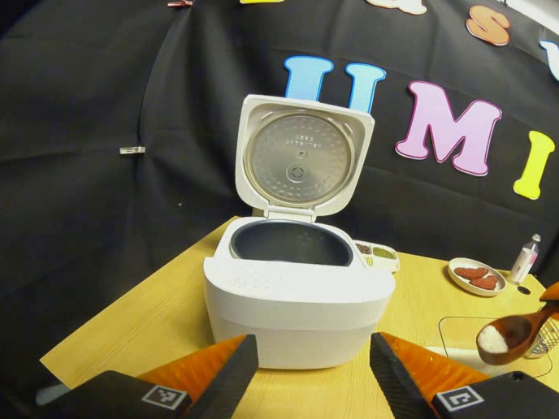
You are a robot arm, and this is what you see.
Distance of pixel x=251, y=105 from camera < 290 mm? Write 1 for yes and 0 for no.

0

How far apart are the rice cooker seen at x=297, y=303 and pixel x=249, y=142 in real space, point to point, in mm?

Estimated: 339 mm.

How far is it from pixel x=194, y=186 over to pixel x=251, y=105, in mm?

551 mm or so.

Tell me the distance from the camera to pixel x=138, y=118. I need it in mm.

It's about 786 mm away.

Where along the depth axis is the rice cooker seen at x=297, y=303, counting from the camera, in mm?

Around 245 mm.

